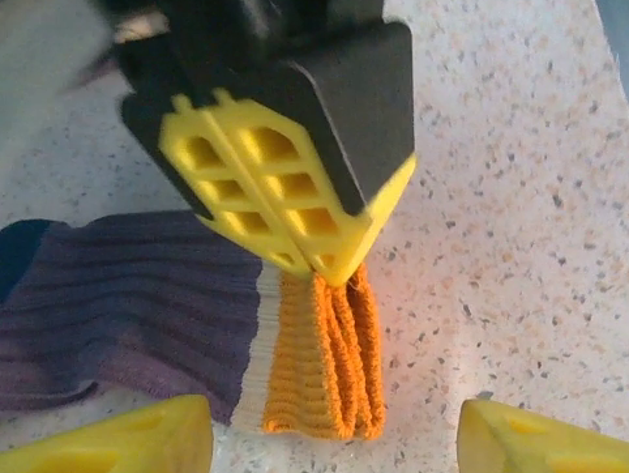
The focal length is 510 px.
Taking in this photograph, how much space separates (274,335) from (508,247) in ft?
0.284

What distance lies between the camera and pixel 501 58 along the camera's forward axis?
212 millimetres

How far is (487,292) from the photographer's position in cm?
17.2

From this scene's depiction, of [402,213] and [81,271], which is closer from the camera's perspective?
[402,213]

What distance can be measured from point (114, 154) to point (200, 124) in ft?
0.577

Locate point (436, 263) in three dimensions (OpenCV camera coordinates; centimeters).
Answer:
(4.4, 1.0, 18.2)

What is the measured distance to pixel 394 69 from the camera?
12.2 centimetres

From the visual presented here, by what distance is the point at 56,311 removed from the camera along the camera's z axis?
0.210m

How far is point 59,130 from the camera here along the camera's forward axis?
0.946 feet

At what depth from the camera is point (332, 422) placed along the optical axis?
0.134 metres

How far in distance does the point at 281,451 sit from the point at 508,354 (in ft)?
0.268

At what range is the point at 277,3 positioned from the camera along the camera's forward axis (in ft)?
0.295

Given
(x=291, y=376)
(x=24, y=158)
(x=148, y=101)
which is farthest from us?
(x=24, y=158)

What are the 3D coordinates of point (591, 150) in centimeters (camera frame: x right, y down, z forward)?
(10.1, -3.1, 18.2)

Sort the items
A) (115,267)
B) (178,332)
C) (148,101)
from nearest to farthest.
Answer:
(148,101), (178,332), (115,267)

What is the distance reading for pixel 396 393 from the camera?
0.167 m

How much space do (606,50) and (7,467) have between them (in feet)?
0.752

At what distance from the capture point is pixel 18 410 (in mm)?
195

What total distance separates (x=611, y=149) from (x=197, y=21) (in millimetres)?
156

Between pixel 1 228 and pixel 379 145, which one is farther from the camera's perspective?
pixel 1 228

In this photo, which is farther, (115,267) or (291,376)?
(115,267)

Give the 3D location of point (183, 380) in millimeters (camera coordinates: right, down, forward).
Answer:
(-46, 50, 178)

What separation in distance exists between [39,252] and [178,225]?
0.223 feet
